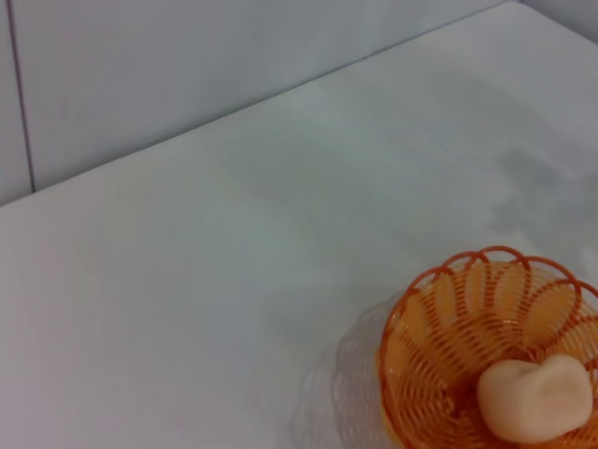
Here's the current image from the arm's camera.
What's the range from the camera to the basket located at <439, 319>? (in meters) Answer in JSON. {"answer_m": 0.379}
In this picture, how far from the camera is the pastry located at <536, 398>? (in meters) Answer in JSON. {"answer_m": 0.327}
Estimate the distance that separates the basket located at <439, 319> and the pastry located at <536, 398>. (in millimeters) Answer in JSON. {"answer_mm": 76}
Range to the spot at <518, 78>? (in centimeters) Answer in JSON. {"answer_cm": 67.6}
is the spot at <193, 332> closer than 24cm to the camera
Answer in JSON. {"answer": false}
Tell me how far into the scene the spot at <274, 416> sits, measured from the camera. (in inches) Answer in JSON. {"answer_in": 12.6}
